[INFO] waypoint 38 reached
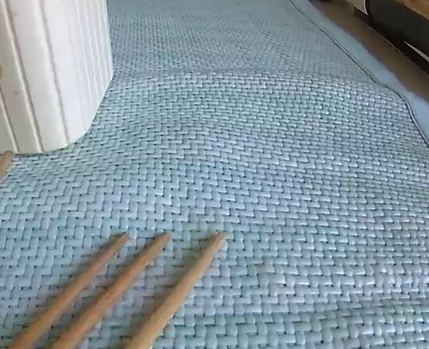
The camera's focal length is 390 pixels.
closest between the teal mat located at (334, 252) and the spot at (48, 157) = teal mat located at (334, 252)
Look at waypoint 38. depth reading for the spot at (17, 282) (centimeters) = 13.8
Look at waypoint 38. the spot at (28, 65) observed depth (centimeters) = 17.1
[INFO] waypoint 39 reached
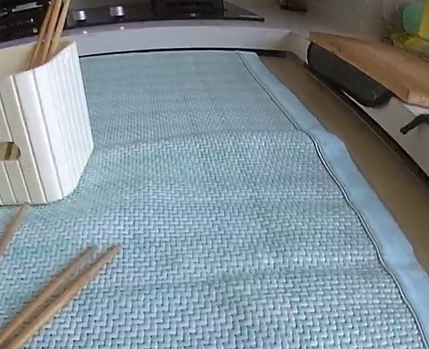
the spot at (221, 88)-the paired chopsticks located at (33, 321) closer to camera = paired chopsticks located at (33, 321)
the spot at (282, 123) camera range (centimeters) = 49.5
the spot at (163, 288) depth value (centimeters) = 24.6
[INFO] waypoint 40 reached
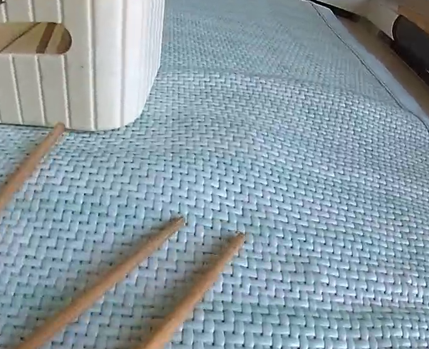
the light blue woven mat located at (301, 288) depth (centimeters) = 16.1
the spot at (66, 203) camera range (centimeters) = 16.7
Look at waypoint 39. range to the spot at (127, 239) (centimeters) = 28.5
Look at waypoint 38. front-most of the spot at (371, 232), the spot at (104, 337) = spot at (104, 337)
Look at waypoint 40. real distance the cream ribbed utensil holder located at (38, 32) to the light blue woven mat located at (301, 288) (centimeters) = 17.7
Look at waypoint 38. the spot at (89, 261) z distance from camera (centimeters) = 15.0
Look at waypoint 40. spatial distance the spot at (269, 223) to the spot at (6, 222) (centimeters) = 12.2
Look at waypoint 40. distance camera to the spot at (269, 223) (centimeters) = 18.6
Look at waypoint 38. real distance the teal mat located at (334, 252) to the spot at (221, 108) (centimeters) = 12.7
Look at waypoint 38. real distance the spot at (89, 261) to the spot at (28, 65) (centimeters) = 10.3
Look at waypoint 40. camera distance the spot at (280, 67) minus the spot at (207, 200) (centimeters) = 16.8
